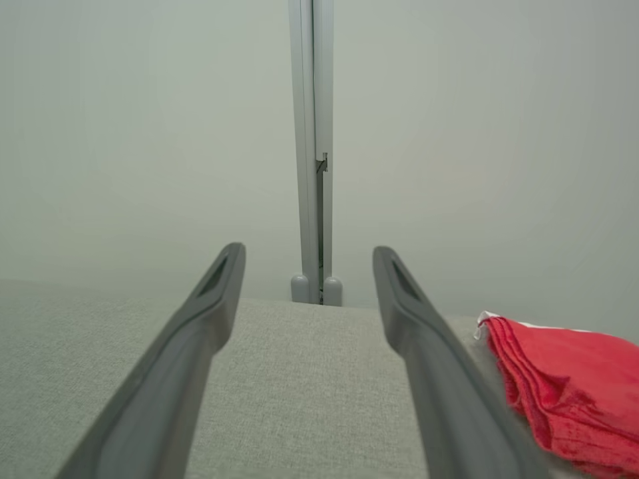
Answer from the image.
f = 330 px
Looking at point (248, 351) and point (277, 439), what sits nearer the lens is point (277, 439).
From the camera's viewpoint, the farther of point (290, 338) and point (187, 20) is point (187, 20).
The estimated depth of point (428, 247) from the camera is 611mm.
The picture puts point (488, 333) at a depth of 314mm.
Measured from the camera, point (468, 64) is 481mm away.
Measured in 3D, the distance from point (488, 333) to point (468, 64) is 394mm.
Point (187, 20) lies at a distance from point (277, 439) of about 614mm.
